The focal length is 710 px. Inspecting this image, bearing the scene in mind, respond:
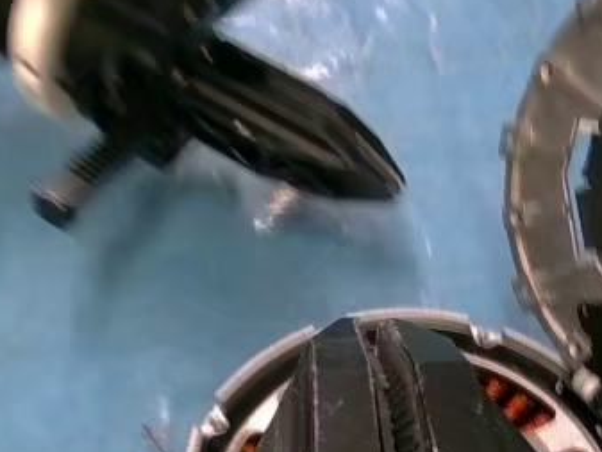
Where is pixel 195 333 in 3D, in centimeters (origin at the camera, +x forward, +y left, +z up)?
(21.1, 3.2, -3.3)

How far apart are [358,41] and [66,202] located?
16.8 cm

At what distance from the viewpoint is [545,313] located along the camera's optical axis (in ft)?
0.51

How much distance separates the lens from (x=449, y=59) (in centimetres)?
30.3

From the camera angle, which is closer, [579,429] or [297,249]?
[579,429]

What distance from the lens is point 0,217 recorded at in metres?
0.26

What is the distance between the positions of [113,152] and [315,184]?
62 millimetres

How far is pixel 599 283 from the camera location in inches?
5.71

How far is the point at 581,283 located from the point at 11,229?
0.641 feet

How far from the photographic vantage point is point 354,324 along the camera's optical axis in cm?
9.0

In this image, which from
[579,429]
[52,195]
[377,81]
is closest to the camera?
[579,429]

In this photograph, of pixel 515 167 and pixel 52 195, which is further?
pixel 52 195

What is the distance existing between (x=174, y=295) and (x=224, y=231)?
1.21 inches

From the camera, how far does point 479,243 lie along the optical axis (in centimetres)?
22.6

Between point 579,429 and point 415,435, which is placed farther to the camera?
point 579,429

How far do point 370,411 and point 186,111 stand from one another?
158 mm

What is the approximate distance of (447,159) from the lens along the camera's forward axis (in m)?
0.26

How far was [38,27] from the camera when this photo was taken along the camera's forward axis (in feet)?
0.66

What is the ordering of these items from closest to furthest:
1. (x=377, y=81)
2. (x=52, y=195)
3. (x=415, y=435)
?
(x=415, y=435), (x=52, y=195), (x=377, y=81)

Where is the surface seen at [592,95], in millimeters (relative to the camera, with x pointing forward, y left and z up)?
(146, -59, 26)

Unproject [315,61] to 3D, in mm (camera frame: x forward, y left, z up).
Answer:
(313, -6, 71)

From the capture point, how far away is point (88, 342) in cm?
21.3

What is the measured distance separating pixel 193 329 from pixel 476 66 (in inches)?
6.55
